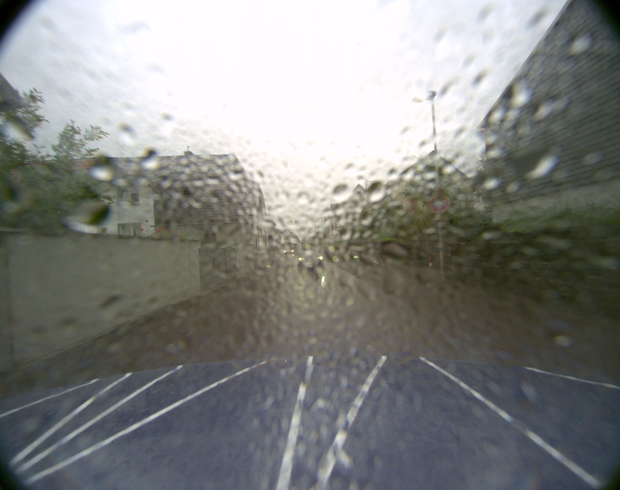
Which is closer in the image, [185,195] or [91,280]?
[91,280]

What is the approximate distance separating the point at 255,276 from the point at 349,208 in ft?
94.8

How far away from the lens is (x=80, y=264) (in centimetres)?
361

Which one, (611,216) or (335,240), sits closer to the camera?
(611,216)

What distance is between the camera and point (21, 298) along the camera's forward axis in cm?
285

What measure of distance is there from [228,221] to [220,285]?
5.82 meters

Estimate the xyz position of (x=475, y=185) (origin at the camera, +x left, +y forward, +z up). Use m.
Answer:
(-15.63, 20.69, 5.89)

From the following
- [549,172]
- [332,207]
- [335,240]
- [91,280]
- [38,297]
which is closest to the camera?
[38,297]

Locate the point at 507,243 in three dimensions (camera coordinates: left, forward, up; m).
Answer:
(-4.63, 5.13, 0.09)

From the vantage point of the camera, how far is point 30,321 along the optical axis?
9.58ft

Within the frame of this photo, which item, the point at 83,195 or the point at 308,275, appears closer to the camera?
the point at 83,195

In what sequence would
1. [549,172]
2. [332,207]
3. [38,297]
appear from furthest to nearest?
1. [332,207]
2. [549,172]
3. [38,297]

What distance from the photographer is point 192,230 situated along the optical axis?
1392cm

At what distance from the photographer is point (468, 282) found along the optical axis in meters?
6.32

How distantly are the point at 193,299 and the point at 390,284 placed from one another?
6.71 m

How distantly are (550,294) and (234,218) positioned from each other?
13.8 m

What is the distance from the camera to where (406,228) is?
13694 mm

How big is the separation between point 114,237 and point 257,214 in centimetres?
828

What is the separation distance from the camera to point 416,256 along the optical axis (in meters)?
12.6

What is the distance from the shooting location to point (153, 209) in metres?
12.6

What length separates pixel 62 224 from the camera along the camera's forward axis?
404 centimetres

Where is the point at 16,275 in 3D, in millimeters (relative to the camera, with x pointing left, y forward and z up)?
(3815, 2814, -362)

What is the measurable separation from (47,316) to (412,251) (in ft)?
45.1
